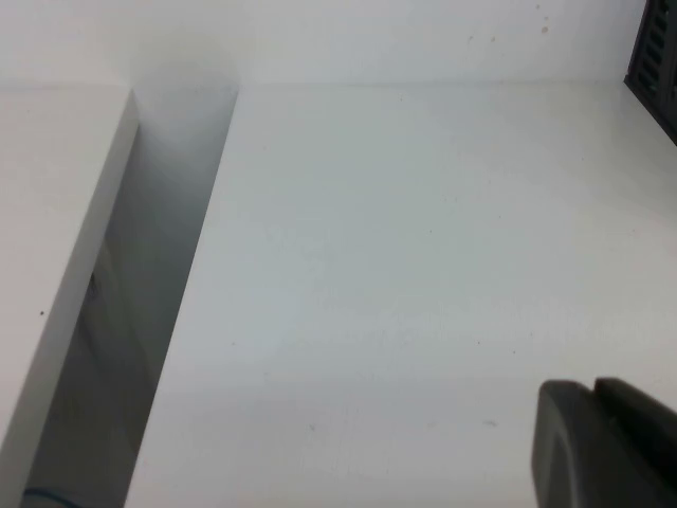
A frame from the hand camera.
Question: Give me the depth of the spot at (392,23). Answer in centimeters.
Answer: 49.6 cm

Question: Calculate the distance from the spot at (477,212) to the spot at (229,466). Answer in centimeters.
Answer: 22.2 cm

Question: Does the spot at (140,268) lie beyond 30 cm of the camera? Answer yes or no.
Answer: yes

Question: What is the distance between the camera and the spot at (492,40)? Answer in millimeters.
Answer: 508 mm

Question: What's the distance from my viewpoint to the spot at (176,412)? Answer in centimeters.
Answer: 28.5 cm

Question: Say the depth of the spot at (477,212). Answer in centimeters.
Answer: 40.0 cm

